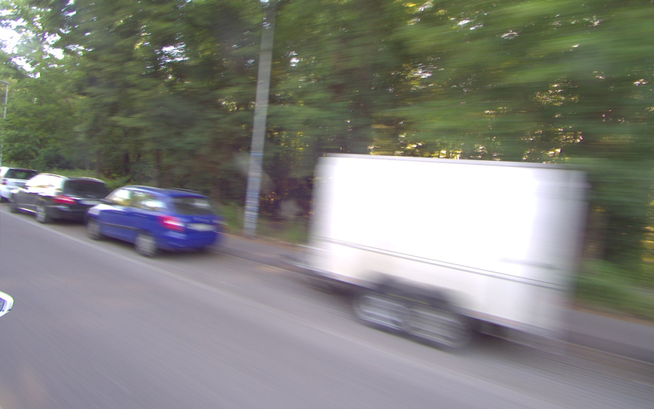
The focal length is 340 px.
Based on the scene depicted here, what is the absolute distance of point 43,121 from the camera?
18.6m

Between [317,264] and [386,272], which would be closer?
[386,272]

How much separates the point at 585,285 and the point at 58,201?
13621 mm

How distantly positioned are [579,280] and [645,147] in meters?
2.85

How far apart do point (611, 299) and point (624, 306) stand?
0.25 metres

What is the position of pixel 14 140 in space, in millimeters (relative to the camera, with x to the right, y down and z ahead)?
(-25574, -5737, 27392)

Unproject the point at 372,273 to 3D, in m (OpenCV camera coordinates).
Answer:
(0.64, 0.84, 4.96)

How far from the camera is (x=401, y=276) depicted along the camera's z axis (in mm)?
4706

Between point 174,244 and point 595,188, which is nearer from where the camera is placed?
point 595,188

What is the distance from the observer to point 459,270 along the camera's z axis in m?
4.35

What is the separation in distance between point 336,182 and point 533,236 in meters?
2.75

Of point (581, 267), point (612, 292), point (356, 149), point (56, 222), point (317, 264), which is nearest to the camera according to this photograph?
point (317, 264)

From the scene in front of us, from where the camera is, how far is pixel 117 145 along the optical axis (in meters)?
30.4

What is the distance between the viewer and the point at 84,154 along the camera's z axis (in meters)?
20.5

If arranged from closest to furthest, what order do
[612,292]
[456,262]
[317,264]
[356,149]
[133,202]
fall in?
[456,262] < [317,264] < [612,292] < [133,202] < [356,149]

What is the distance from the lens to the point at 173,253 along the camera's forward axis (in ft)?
27.1

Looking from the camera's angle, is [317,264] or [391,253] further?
[317,264]

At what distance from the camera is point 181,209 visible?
24.3ft

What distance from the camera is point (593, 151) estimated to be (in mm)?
5880

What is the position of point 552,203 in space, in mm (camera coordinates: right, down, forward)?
(2548, -115, 3821)

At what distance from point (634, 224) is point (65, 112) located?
26.5 m

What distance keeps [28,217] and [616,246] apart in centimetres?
1985

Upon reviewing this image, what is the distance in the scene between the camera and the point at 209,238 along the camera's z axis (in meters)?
7.79
